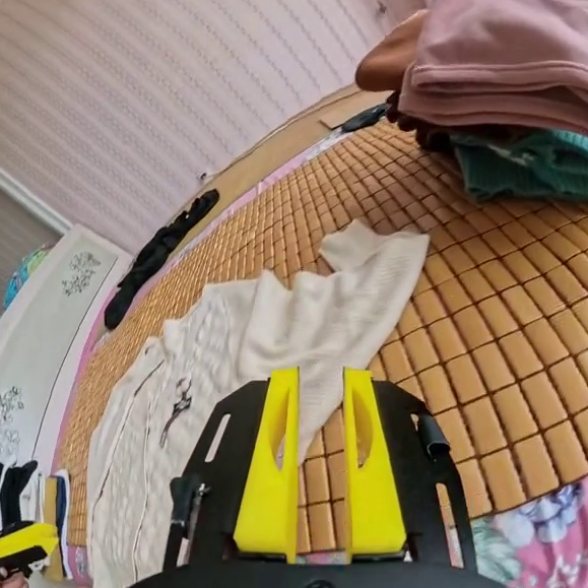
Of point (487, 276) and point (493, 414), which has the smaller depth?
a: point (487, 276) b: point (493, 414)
b
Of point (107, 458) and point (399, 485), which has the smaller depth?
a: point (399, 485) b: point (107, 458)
a
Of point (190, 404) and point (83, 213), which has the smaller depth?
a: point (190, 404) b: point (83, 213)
a
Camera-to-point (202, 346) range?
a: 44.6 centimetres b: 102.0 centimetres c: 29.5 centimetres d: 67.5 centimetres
a
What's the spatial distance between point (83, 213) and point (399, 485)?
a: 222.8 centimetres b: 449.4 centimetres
a
